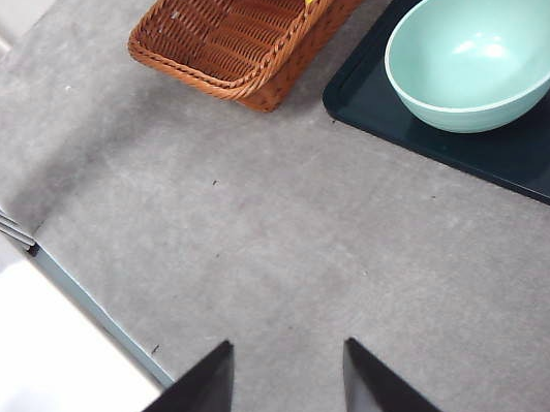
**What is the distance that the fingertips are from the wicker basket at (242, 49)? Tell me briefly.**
The distance from the fingertips to the wicker basket at (242, 49) is 433 millimetres.

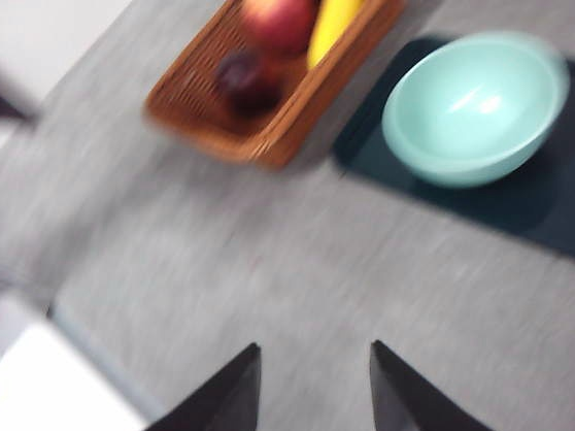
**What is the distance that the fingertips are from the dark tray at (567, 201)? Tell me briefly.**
The distance from the fingertips to the dark tray at (567, 201) is 281 millimetres.

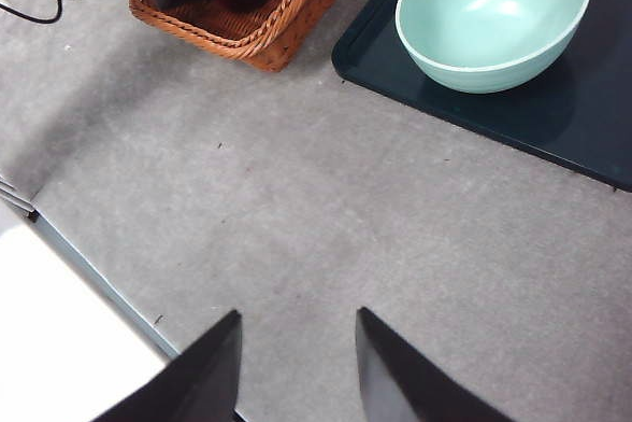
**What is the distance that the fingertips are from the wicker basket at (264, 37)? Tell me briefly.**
The distance from the fingertips to the wicker basket at (264, 37) is 306 millimetres.

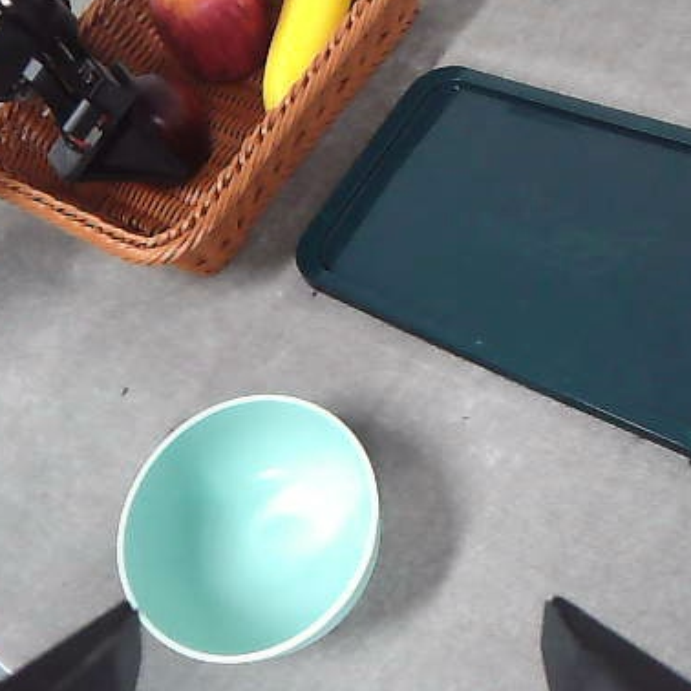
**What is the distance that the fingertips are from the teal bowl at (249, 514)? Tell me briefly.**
The distance from the fingertips to the teal bowl at (249, 514) is 291 millimetres.

